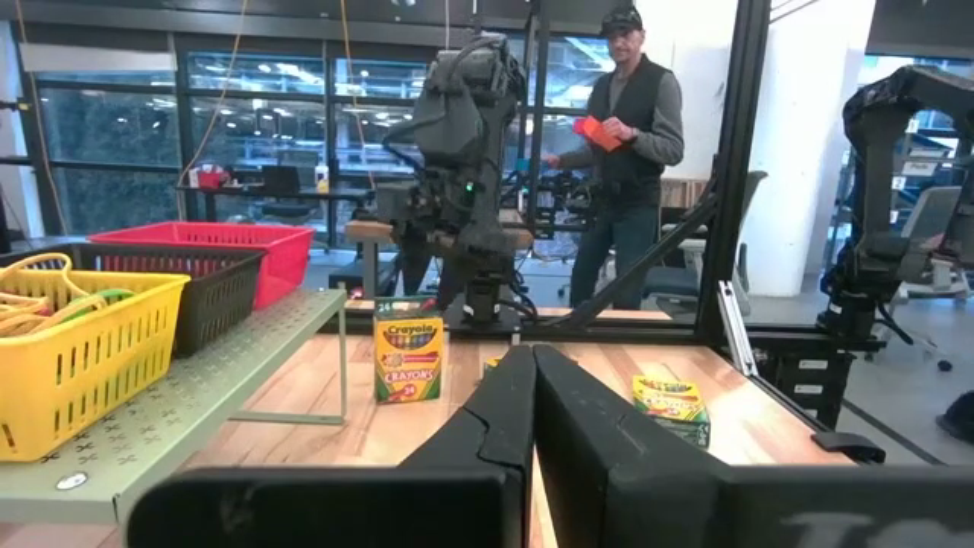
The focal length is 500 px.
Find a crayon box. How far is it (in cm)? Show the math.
Location: (407, 314)
Endpoints: (409, 297), (409, 401)
Size in pixels = 401 - 297 = 104 px
Real size: about 11.7 cm
Depth = focal length * real size / size in pixels = 500 * 11.7 / 104 = 56.2 cm
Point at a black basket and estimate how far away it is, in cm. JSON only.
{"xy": [102, 259], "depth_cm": 38.3}
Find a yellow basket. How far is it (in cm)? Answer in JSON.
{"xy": [76, 367], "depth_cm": 20.8}
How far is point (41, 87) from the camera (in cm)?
352.1
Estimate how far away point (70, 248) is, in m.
0.38
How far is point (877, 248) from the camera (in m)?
0.77
